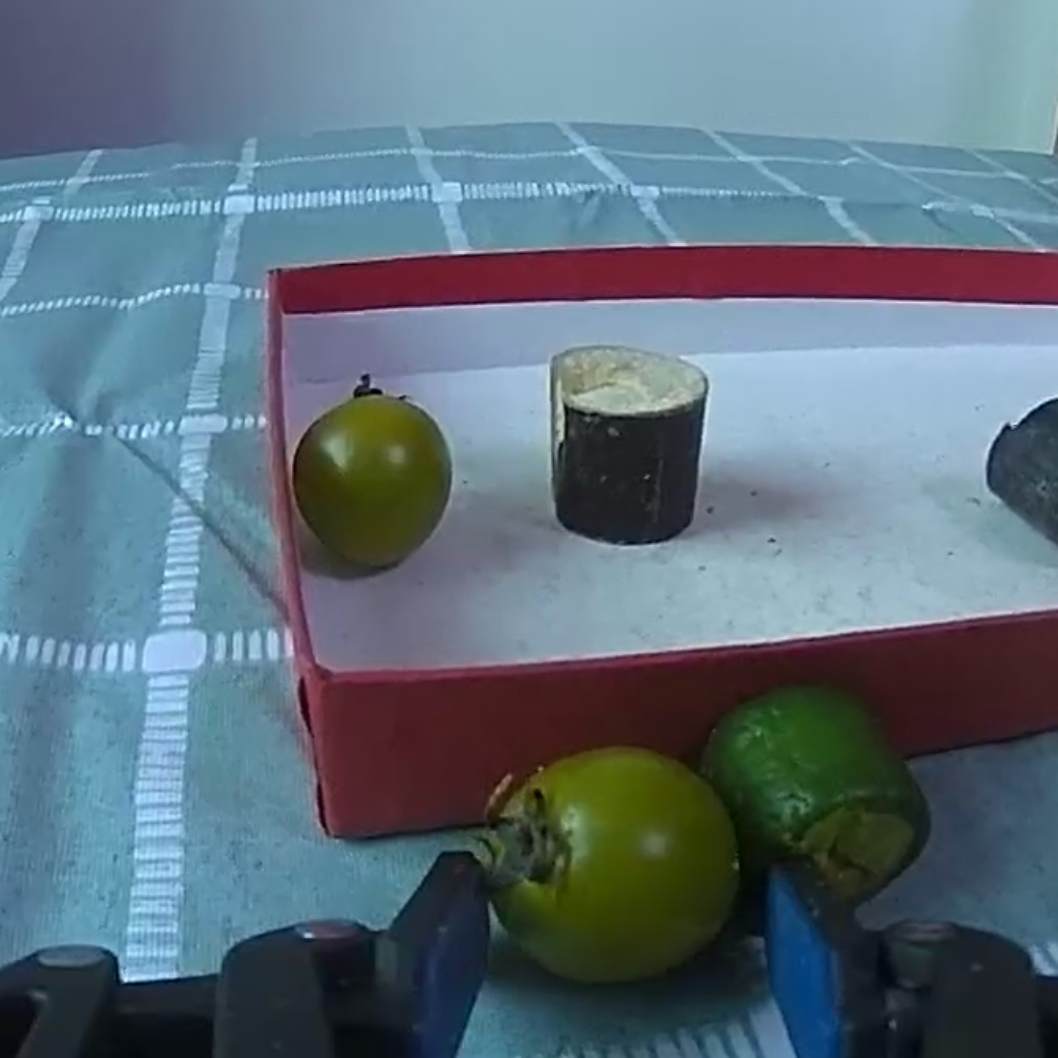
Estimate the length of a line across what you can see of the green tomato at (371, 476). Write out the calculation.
True size ≈ 3.4 cm
Edge pixels: (315, 420), (429, 534)
Apparent size = √((429 - 315)² + (534 - 420)²) = 161 px
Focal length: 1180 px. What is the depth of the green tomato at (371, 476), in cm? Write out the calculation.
Distance from the camera = focal length · true size / apparent size = 1180 · 3.4 / 161 = 24.9 cm
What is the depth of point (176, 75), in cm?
109.1
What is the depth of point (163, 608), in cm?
23.3
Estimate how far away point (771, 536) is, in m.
0.272
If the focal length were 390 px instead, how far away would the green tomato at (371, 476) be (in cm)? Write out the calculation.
Distance from the camera = focal length · true size / apparent size = 390 · 3.4 / 161 = 8.2 cm
